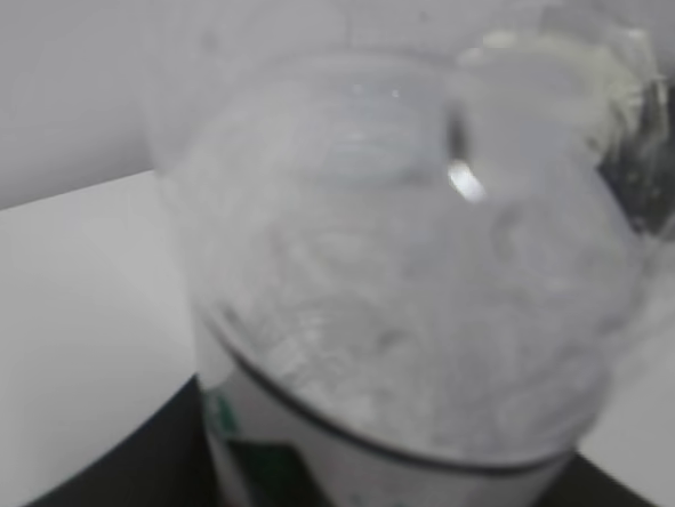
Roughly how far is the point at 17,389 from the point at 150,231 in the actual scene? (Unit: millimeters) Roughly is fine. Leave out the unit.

123

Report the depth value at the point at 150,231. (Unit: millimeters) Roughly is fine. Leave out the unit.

337

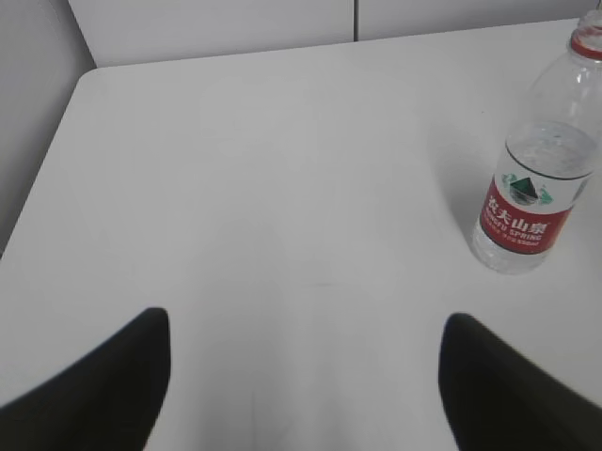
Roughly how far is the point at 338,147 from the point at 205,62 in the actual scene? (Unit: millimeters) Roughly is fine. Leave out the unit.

283

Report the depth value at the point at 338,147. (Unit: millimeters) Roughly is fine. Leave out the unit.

543

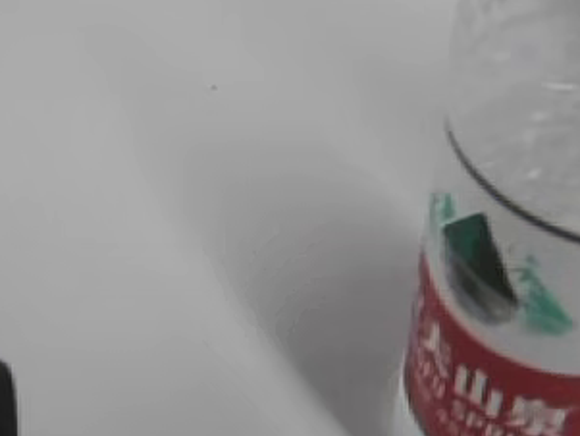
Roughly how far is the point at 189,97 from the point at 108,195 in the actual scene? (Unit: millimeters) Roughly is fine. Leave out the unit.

58

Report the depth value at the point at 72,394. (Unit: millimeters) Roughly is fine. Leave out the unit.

280

